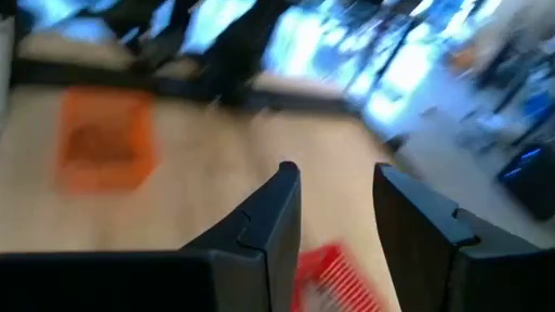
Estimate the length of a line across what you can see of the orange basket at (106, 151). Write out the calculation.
Actual span ≈ 13.1 cm
Opposite edges: (58, 140), (152, 140)
Apparent span = 152 - 58 = 94 px
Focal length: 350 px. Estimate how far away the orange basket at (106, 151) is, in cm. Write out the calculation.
Depth = focal length · actual span / apparent span = 350 · 13.1 / 94 = 48.8 cm
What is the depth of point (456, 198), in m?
2.58
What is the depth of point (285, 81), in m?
0.92
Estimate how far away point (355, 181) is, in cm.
72.7
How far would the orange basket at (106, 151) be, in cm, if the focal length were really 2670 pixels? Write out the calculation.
Depth = focal length · actual span / apparent span = 2670 · 13.1 / 94 = 372.1 cm
